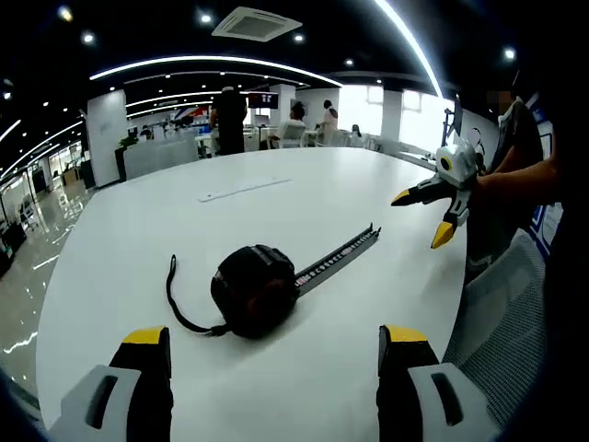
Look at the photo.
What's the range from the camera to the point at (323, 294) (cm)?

23.6 cm, roughly.

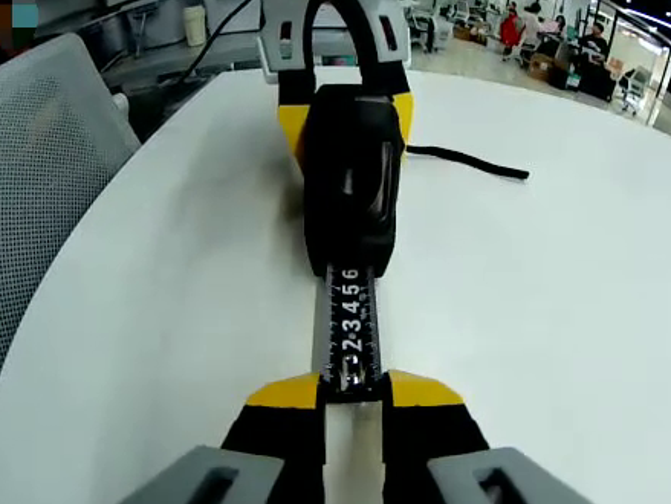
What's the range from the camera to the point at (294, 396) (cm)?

9.1 cm, roughly.

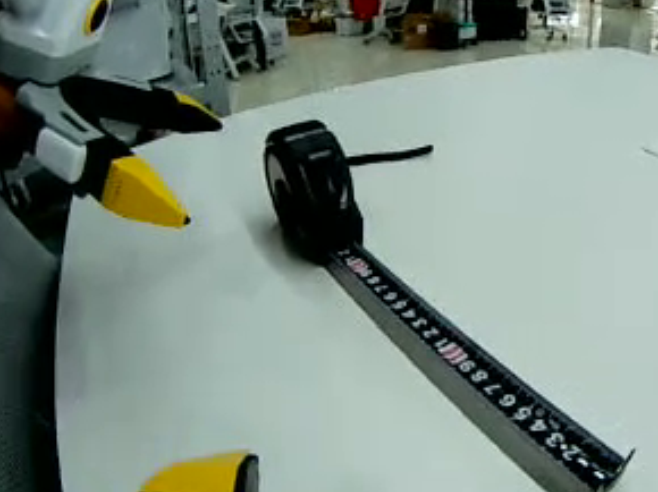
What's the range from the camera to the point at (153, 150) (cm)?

60.6 cm, roughly.

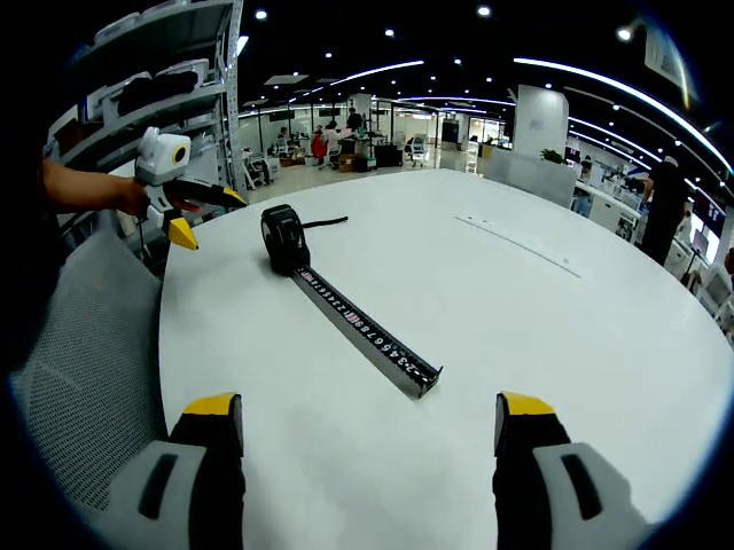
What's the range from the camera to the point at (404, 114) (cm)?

513.4 cm, roughly.

